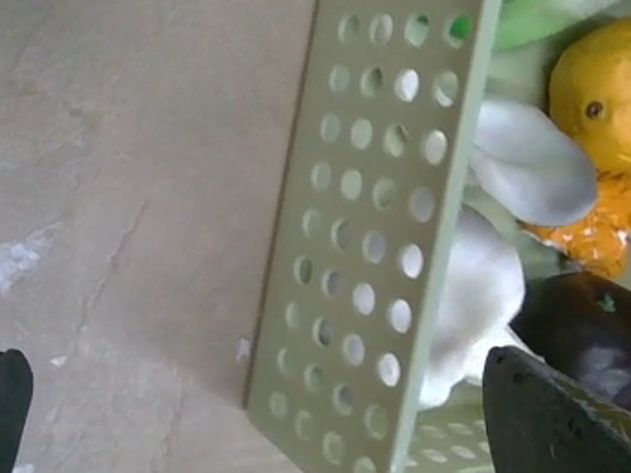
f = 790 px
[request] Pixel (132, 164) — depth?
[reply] ~0.230m
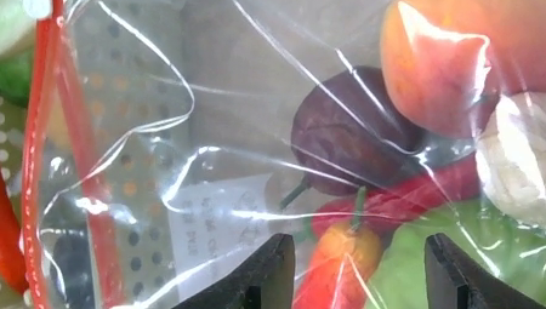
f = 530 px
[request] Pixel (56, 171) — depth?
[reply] ~0.255m
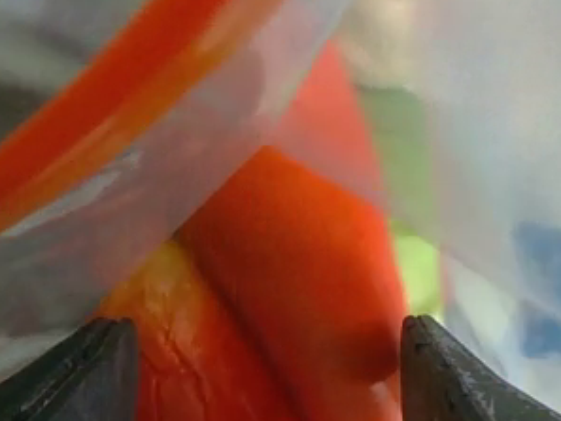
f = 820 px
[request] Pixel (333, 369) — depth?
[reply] ~0.155m
